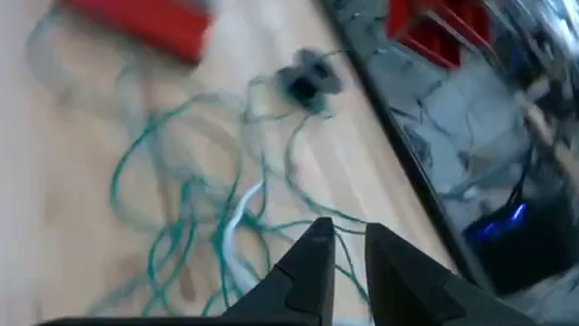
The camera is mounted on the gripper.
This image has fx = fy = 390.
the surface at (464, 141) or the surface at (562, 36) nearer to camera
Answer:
the surface at (562, 36)
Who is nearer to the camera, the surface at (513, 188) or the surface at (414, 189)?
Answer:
the surface at (414, 189)
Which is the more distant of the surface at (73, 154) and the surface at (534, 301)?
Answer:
the surface at (534, 301)
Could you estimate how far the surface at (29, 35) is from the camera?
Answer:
0.9ft
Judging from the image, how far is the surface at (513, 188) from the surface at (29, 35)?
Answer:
9.1ft
